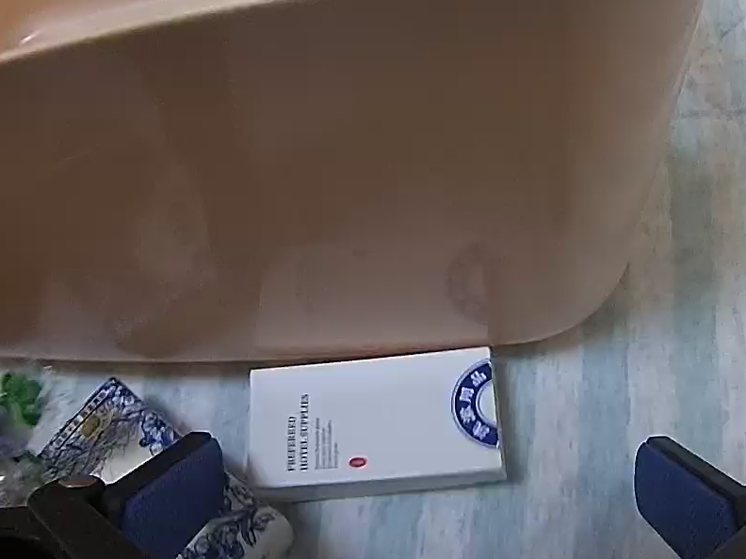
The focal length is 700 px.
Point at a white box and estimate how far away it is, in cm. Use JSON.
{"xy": [371, 423], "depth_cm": 15.6}
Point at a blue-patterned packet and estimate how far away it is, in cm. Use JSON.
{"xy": [233, 548], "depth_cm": 14.1}
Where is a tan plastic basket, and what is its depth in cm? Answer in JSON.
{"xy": [218, 185], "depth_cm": 10.9}
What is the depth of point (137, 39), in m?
0.08
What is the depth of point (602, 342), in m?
0.18
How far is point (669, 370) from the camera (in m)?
0.17
